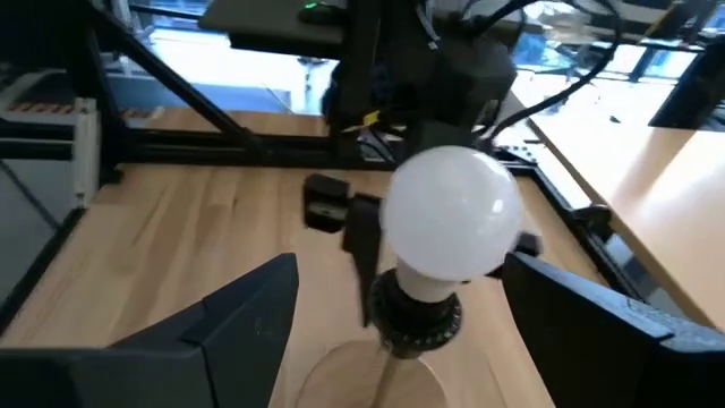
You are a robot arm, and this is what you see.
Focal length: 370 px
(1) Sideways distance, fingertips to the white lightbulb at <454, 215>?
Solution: 25mm right
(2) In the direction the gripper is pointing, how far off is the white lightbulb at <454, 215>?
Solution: approximately 45mm
